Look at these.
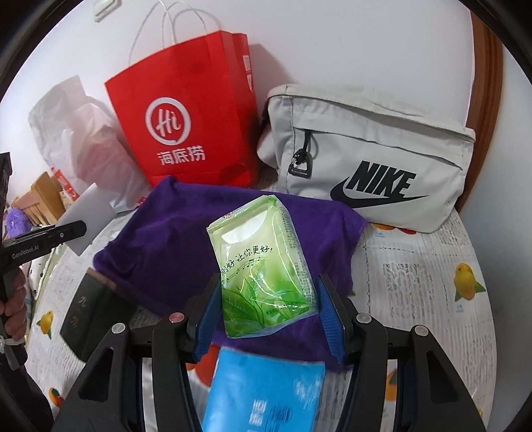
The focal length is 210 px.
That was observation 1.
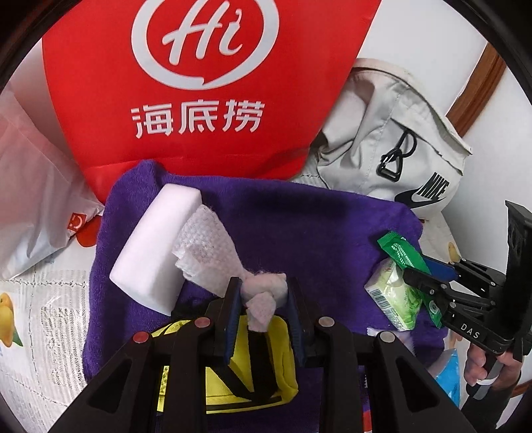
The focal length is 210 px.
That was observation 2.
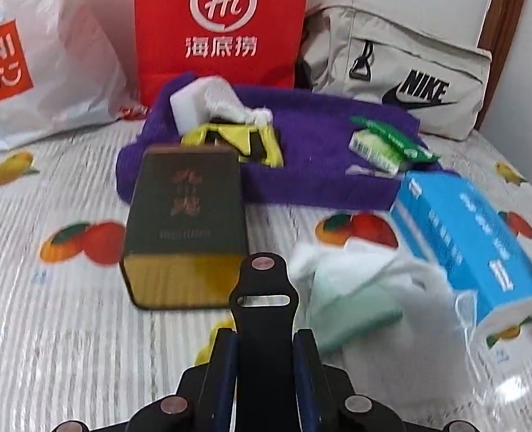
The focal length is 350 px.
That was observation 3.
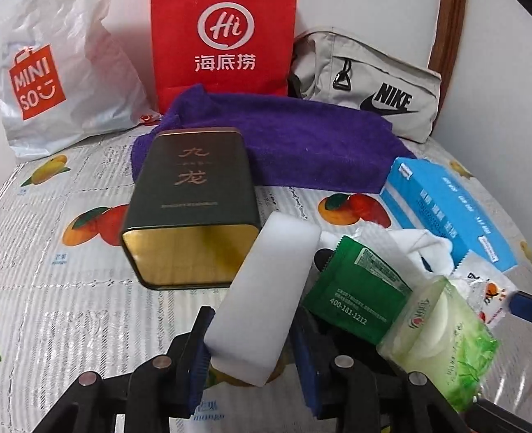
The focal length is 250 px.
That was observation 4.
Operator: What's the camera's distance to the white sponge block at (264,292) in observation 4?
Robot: Measured from the camera, the white sponge block at (264,292) in observation 4 is 4.0 inches away.
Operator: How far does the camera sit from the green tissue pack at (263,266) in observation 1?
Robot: Relative to the camera, the green tissue pack at (263,266) in observation 1 sits at a depth of 4.2 inches.
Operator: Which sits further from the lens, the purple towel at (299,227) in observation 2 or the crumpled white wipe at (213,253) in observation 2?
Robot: For the crumpled white wipe at (213,253) in observation 2 versus the purple towel at (299,227) in observation 2, the deeper object is the purple towel.
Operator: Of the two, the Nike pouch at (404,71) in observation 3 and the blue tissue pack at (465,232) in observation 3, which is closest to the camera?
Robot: When the Nike pouch at (404,71) in observation 3 and the blue tissue pack at (465,232) in observation 3 are compared by distance to the camera, the closer is the blue tissue pack.
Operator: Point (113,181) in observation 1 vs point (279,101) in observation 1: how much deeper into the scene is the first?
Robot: Depth-wise, point (113,181) in observation 1 exceeds point (279,101) in observation 1 by 3.1 inches.
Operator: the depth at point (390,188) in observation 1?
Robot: The depth of point (390,188) in observation 1 is 9.2 inches.
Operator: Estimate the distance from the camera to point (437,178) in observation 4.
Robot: The picture puts point (437,178) in observation 4 at a depth of 8.5 inches.
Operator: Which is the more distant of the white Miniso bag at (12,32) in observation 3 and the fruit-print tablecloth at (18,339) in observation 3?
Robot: Looking at the white Miniso bag at (12,32) in observation 3 and the fruit-print tablecloth at (18,339) in observation 3, the one further back is the white Miniso bag.
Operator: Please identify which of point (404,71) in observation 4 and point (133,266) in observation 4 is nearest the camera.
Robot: Comparing how far point (404,71) in observation 4 and point (133,266) in observation 4 are from the camera, the nearer is point (133,266) in observation 4.
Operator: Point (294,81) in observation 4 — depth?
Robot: From the lens, point (294,81) in observation 4 is about 17.1 inches away.
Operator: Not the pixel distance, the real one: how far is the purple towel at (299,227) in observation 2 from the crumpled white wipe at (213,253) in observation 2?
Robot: The distance separating the purple towel at (299,227) in observation 2 and the crumpled white wipe at (213,253) in observation 2 is roughly 4.3 inches.
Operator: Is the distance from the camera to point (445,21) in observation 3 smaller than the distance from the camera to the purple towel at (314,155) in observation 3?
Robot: No.
